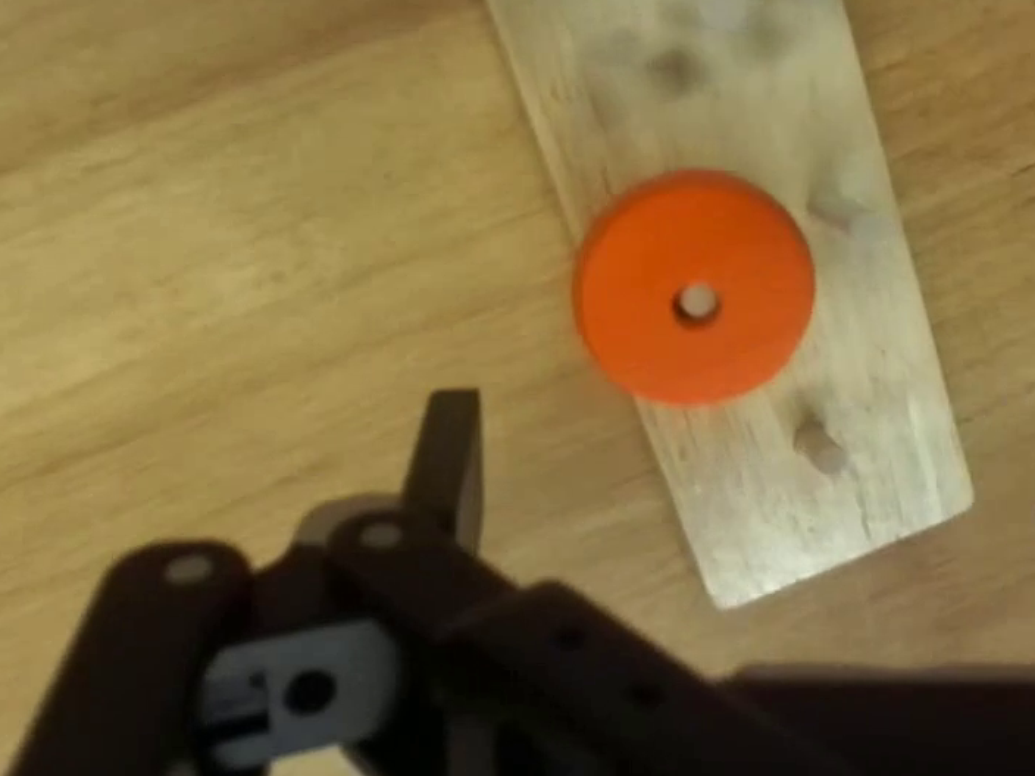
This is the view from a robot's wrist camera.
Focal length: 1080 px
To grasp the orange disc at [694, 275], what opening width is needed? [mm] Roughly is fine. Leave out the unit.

39

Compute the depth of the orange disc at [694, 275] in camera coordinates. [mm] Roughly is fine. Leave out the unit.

176

